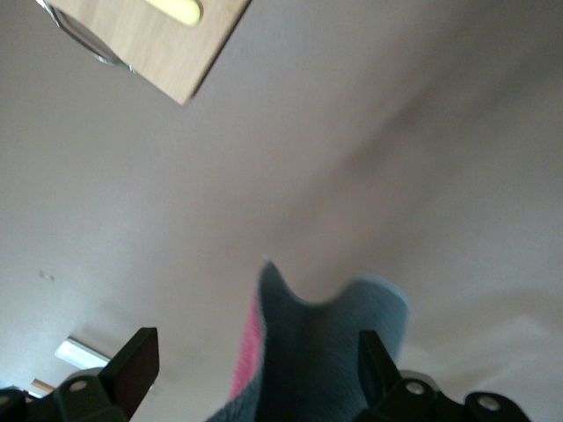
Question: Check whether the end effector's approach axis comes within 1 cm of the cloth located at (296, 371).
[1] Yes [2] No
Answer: 2

